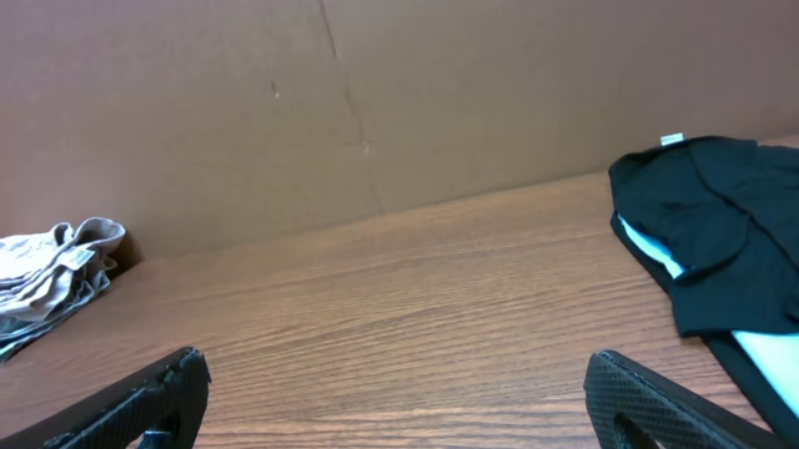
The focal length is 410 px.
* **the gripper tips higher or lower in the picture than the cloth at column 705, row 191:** lower
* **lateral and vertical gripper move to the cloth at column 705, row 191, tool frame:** right: 0.31 meters, down: 0.07 meters
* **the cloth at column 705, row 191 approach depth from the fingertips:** 0.31 meters
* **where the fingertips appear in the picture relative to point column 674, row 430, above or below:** above
